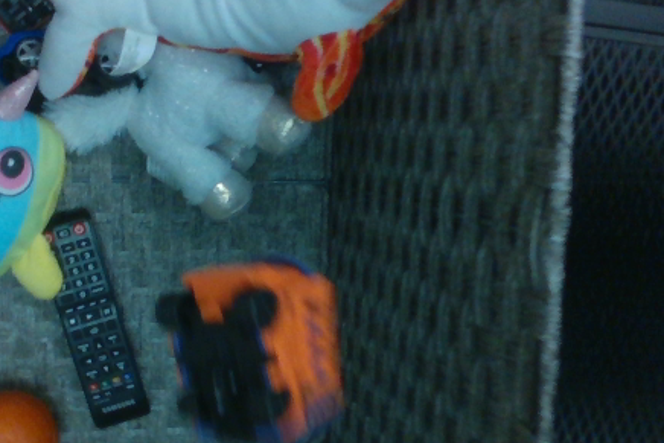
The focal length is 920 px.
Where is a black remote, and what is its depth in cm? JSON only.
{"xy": [95, 318], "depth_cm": 65.8}
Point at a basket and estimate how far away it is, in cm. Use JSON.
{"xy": [443, 198], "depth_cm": 49.6}
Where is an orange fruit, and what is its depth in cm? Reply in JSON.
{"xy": [5, 440], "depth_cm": 62.3}
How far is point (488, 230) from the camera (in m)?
0.448
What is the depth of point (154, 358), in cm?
68.9
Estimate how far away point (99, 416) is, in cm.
67.2
